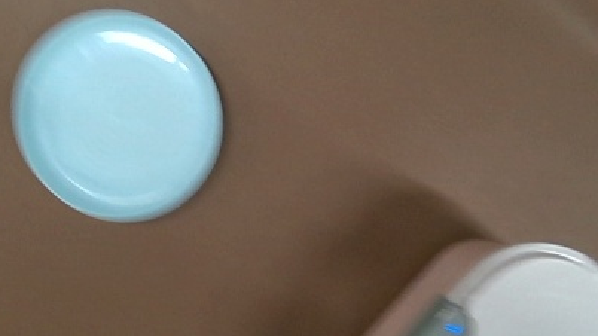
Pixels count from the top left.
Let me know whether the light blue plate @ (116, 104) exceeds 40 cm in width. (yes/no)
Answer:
no
